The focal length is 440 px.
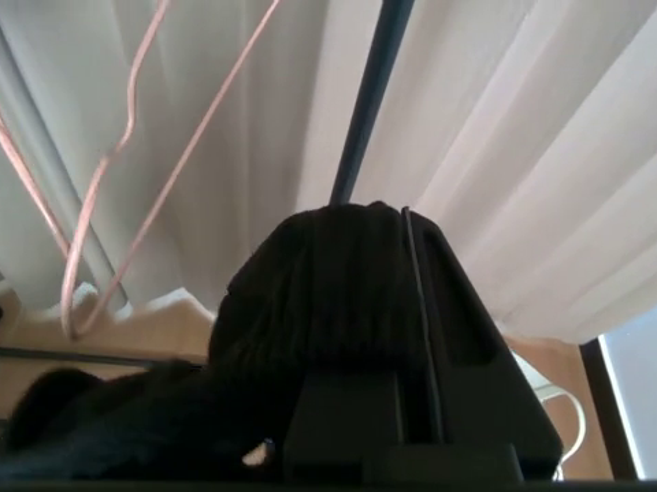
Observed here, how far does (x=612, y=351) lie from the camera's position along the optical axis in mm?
1294

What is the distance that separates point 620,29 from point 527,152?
0.227 metres

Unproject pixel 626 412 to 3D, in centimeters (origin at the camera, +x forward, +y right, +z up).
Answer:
(121.5, 85.8, -48.0)

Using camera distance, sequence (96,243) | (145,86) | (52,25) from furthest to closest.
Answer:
1. (96,243)
2. (145,86)
3. (52,25)

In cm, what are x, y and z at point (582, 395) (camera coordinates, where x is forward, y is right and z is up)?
(133.7, 79.8, -47.1)

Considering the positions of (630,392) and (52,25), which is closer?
(52,25)

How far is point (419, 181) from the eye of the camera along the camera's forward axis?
2.584 feet

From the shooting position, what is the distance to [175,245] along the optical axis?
1.048m

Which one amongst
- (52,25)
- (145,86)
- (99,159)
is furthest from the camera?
(99,159)

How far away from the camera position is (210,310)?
1.289 metres

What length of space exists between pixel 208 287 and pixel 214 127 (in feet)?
1.761

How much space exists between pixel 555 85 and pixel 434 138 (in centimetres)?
18.8

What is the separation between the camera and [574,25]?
1.763ft

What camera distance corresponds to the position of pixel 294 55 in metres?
0.591

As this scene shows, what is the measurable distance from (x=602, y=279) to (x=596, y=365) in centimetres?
44.0

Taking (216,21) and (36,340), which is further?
(36,340)

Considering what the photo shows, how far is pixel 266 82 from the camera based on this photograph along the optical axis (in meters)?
0.658

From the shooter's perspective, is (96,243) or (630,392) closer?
(96,243)

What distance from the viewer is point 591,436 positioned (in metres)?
1.276

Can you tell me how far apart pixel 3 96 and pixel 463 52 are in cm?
62.7

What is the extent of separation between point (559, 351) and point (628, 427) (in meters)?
0.287

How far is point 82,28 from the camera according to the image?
1.935ft

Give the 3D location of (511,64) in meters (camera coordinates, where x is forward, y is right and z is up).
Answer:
(0.585, 0.248, 0.246)
